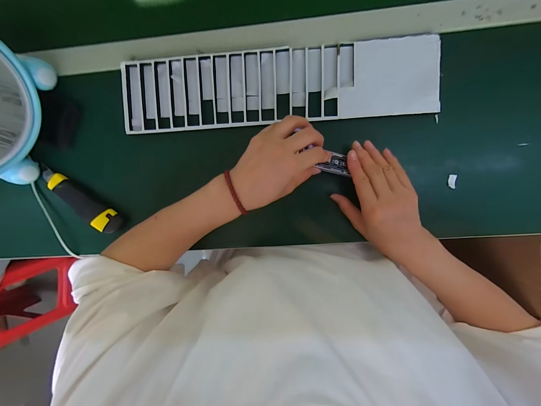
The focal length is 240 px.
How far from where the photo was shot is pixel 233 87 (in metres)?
0.370

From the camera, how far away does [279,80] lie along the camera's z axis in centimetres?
36.3

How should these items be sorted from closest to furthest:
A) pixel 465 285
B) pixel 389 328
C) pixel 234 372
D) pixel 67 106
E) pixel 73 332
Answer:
pixel 234 372
pixel 389 328
pixel 73 332
pixel 465 285
pixel 67 106

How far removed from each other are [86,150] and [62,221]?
13.3 cm

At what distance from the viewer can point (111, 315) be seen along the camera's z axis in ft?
0.834

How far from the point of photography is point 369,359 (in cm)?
19.7

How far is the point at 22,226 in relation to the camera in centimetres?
49.1

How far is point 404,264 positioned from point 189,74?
0.419 m

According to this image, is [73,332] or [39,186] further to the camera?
[39,186]

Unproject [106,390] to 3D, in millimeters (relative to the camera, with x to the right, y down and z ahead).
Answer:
(-136, 156, 199)

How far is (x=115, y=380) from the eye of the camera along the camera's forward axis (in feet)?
0.676

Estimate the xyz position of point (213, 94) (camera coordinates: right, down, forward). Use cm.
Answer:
(-8.8, -16.8, 37.1)

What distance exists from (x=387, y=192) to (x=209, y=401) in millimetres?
285

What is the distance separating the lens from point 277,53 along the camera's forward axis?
0.358 m

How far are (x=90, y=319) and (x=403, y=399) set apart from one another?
0.995 ft

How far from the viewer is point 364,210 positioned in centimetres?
31.5

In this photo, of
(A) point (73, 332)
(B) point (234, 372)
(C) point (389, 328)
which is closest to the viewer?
(B) point (234, 372)

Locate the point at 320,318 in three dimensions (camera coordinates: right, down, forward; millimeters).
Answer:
(48, 110, 230)

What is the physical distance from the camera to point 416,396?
181 millimetres

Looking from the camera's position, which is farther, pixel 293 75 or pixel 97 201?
pixel 97 201

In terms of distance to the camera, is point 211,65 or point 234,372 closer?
point 234,372

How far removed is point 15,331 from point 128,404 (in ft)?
4.039

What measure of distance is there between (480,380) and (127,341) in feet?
1.054
